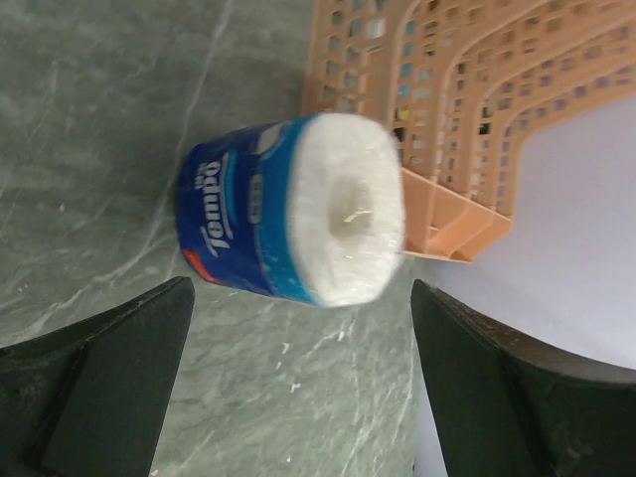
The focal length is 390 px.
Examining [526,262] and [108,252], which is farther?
[526,262]

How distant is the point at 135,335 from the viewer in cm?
10.0

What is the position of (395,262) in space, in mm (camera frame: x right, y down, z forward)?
(47, 13, 235)

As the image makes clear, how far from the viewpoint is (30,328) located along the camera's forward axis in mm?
201

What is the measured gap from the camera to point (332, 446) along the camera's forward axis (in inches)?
15.79

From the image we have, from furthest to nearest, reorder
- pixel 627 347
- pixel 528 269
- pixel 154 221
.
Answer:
pixel 528 269 > pixel 627 347 > pixel 154 221

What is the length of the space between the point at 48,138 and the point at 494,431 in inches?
9.20

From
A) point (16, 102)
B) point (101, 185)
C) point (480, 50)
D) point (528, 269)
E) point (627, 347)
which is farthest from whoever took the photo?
point (528, 269)

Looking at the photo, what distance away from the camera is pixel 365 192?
0.219m

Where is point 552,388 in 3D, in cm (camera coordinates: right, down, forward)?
(3.9, 2.5, 6.4)

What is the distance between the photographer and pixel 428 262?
0.535 metres

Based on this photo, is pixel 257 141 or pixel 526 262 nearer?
pixel 257 141

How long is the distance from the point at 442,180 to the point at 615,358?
303mm

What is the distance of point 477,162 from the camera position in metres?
0.459

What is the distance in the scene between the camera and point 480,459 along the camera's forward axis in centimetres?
9.0

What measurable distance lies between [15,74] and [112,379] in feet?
0.598

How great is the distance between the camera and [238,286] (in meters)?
0.237

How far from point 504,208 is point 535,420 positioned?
0.493 meters

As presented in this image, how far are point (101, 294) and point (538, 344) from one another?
0.223 meters

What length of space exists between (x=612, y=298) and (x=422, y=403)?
0.905ft

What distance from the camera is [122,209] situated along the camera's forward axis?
0.231 meters

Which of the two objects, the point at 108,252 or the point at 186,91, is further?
the point at 186,91

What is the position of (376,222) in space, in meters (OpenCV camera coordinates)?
(0.034, -0.011, 0.225)
